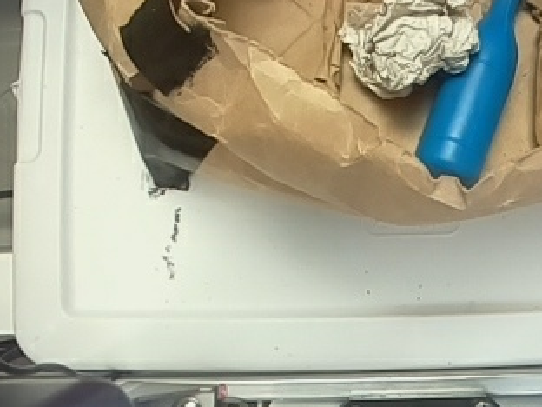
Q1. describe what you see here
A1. a brown paper bag or paper-lined container sits on a white plastic surface with a raised rim, held partly by black tape. inside it are a blue bottle-shaped object and a crumpled ball of pale paper. some metal and dark parts show along the bottom edge.

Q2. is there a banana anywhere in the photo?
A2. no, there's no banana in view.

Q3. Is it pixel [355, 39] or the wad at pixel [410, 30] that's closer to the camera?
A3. the wad at pixel [410, 30]

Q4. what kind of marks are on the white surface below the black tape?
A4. small black smudges and specks

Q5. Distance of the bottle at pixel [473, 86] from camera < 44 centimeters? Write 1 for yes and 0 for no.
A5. 1

